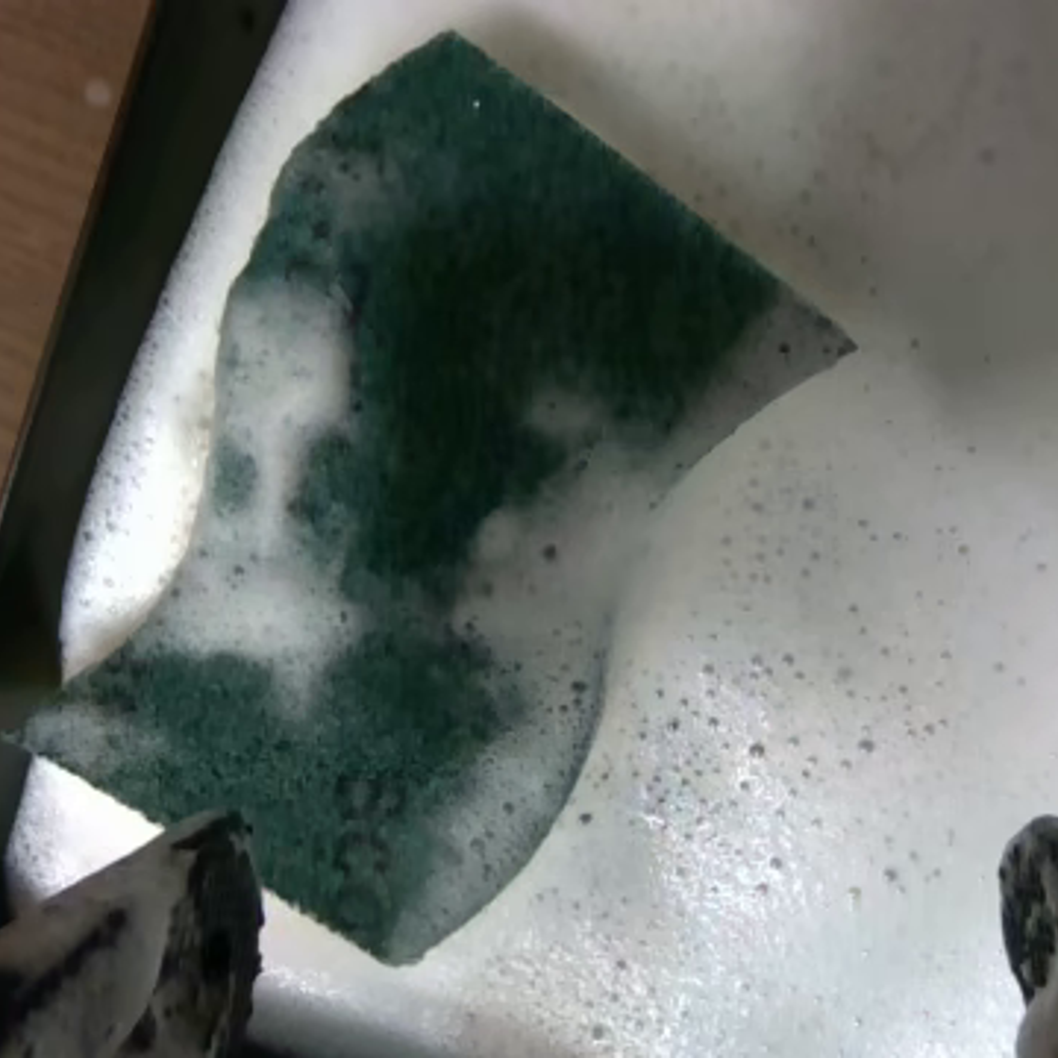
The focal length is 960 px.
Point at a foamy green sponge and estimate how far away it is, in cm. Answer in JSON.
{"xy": [451, 501], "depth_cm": 13.8}
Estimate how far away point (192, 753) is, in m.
0.141
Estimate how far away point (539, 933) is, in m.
0.173
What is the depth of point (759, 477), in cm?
16.0
